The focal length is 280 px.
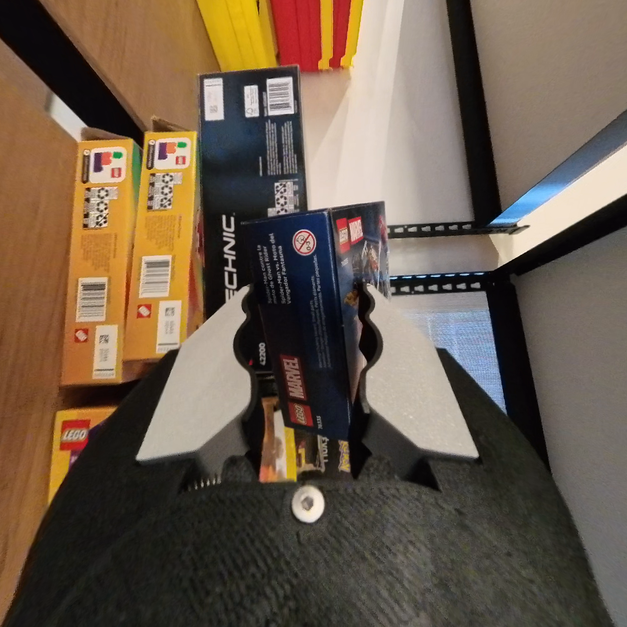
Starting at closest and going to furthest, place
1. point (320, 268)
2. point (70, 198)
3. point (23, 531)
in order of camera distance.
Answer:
point (320, 268) < point (23, 531) < point (70, 198)

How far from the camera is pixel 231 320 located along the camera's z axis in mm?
105

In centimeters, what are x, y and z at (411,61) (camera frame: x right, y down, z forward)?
(26.0, -66.8, 72.6)

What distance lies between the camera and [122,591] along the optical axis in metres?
0.04

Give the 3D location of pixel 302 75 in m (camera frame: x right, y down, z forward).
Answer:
(-0.027, -0.636, 0.730)

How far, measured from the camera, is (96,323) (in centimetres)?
20.3

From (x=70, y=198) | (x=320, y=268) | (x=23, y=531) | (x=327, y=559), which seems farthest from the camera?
(x=70, y=198)

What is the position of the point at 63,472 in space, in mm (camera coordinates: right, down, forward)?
(-170, 108, 191)

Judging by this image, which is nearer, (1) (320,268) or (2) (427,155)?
(1) (320,268)

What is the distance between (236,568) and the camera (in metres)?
0.04

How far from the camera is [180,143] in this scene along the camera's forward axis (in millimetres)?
230

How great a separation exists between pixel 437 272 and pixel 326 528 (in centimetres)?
64.0

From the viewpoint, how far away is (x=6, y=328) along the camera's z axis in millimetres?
167

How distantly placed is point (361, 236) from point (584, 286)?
47.7 cm

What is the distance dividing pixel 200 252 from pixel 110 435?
187 millimetres

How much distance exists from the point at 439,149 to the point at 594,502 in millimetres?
738

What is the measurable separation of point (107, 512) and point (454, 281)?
654 mm

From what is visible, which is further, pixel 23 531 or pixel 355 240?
pixel 23 531

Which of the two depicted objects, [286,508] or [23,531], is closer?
[286,508]

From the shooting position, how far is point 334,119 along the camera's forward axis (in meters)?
0.70

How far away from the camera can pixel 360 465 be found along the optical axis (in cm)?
26.0

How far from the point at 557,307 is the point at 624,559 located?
0.36 metres

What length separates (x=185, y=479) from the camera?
2.32 inches
